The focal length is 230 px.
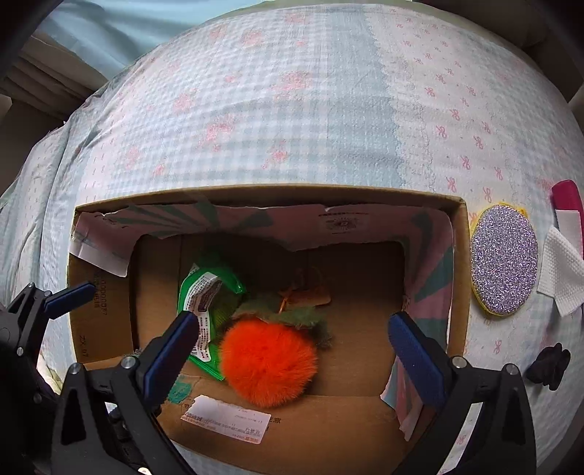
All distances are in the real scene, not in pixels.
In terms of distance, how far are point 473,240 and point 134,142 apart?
1.561ft

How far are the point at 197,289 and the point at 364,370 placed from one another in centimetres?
15.4

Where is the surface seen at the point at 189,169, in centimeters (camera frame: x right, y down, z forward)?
(-12.2, -9.6, 23.3)

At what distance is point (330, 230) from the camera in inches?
5.49

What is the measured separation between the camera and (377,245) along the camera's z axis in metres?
0.17

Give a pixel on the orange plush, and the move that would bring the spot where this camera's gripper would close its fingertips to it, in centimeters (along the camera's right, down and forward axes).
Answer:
(268, 359), offset (-1.7, 3.6, 0.7)

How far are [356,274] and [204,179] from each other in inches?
7.26

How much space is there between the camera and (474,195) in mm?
163

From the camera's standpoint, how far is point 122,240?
0.675ft

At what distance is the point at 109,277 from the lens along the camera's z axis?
19.2 cm

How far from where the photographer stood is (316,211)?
111mm

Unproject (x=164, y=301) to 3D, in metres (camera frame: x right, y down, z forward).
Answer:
(-0.145, 0.057, 0.219)

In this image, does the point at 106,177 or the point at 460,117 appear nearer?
the point at 460,117

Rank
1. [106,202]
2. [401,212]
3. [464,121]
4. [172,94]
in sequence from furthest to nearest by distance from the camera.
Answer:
[172,94], [464,121], [106,202], [401,212]

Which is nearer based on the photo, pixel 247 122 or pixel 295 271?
pixel 295 271

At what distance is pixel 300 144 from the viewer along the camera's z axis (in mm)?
205

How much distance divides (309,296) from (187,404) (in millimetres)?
143

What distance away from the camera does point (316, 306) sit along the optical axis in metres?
0.18

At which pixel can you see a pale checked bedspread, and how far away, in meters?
(292, 121), 0.210 meters

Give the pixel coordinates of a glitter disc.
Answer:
(503, 259)
